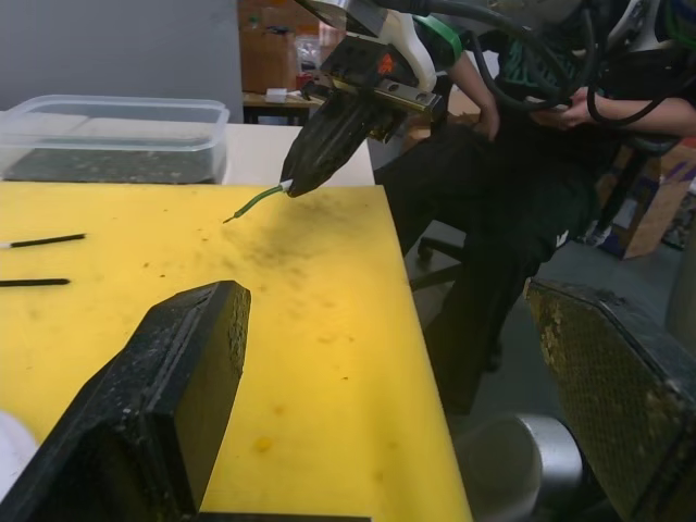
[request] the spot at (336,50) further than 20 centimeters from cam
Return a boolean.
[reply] True
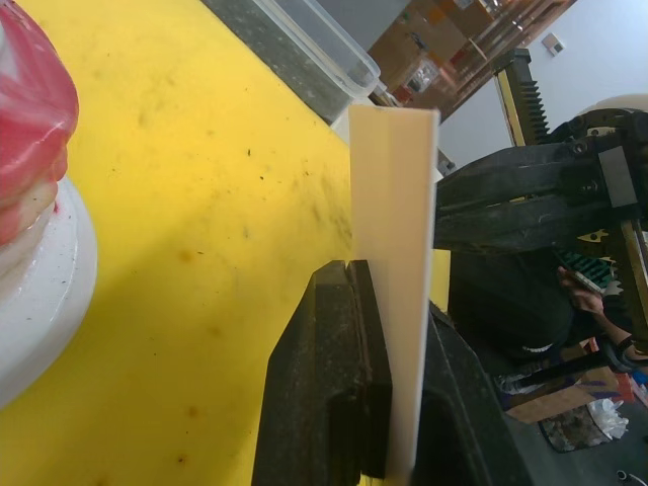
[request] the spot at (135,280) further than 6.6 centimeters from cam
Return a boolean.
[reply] True
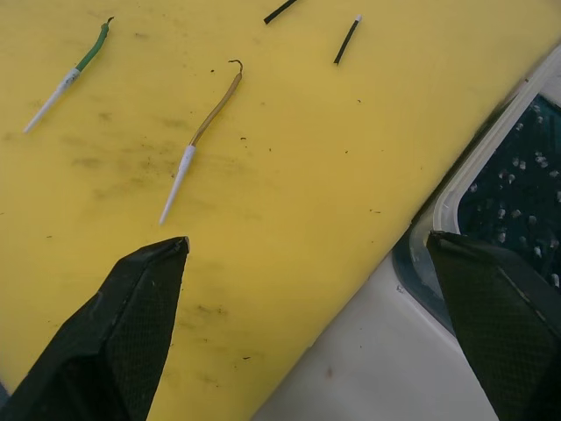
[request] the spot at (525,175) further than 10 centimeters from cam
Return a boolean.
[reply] True
